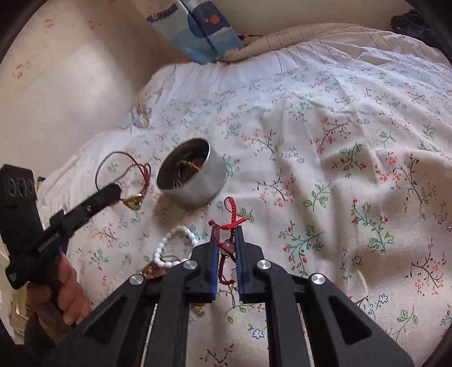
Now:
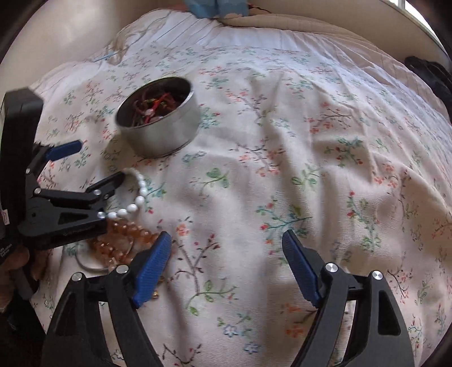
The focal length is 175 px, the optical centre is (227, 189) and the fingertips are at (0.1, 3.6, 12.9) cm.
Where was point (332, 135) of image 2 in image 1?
[335, 149]
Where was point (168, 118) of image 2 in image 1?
[199, 175]
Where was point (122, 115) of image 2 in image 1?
[162, 179]
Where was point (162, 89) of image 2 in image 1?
[189, 150]
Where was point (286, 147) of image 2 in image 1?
[295, 175]
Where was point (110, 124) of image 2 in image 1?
[154, 186]
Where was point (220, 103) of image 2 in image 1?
[238, 150]
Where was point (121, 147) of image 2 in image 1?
[167, 204]
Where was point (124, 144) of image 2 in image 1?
[169, 201]
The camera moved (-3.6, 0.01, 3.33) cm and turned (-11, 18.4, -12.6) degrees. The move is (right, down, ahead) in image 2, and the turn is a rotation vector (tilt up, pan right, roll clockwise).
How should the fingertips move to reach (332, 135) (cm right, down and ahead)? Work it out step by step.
Match in image 1: (335, 149)
Lens distortion: significant, but it mostly cancels in the depth
Without the rotation = (335, 149) rotated by (11, -18.4, 12.6) degrees = (280, 137)
Parallax in x = 280 − 332 = -52 px
Pixels from centre = 280 − 227 = 53 px
Depth = (focal length × move right − pixels from centre × move ahead) ÷ parallax = (175 × (-3.6) − 53 × 3.33) ÷ (-52) = (-630 − 176.49) ÷ (-52) = -806.49 ÷ (-52) = 15.5 cm
Right of the camera ≈ 11.2 cm
Down from the camera ≈ -5.7 cm
Offset = (right, down, depth) − fingertips = (11.2, -5.7, 15.5) − (0.1, 3.6, 12.9) = (11.1, -9.3, 2.6) cm
Would the fingertips close on that exact spot? no
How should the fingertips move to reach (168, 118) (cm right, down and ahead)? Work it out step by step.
Match in image 1: (199, 175)
Lens distortion: too large to triangulate
Depth ≈ 14.4 cm
Right of the camera ≈ -5.4 cm
Down from the camera ≈ -6.5 cm
Offset = (right, down, depth) − fingertips = (-5.4, -6.5, 14.4) − (0.1, 3.6, 12.9) = (-5.5, -10.1, 1.5) cm
Would the fingertips close on that exact spot? no
